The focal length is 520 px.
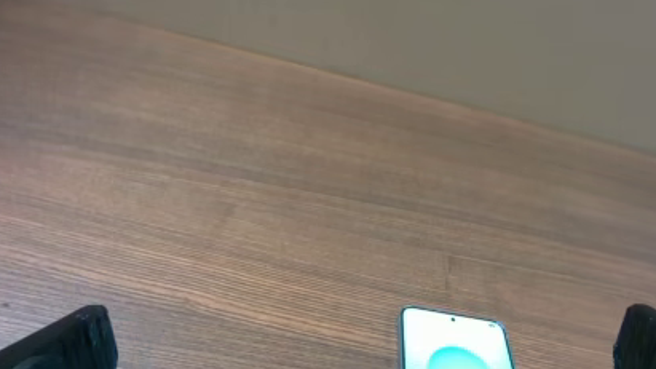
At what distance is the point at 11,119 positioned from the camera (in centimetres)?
42.0

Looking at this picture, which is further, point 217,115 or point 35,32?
point 35,32

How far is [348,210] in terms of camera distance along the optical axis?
41.1 centimetres

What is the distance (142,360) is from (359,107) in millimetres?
350

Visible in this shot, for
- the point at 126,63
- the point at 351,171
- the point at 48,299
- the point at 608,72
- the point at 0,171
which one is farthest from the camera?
the point at 608,72

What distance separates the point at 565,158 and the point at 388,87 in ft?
0.719

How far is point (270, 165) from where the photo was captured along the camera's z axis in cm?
43.9

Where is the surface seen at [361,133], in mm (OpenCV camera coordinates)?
(34, -51, 511)

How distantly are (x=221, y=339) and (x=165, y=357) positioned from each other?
0.030 meters

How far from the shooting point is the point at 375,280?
356mm

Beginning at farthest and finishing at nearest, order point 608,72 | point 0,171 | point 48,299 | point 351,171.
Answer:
point 608,72 > point 351,171 > point 0,171 > point 48,299

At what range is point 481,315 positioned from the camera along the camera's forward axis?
1.141 ft

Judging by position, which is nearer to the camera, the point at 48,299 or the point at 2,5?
the point at 48,299

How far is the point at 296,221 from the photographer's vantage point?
389 millimetres

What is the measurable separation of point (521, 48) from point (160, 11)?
42.0cm

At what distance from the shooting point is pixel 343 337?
31.3cm

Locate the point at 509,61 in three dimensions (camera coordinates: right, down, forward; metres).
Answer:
(0.213, -0.144, 0.582)

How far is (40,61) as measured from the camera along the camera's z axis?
1.642 feet

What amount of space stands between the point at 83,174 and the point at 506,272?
12.54 inches

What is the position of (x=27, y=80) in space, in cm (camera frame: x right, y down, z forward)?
(-26.2, -9.2, 46.8)

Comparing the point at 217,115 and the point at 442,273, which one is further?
the point at 217,115

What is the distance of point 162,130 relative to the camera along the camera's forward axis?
0.449m

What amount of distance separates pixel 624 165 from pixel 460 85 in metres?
0.213
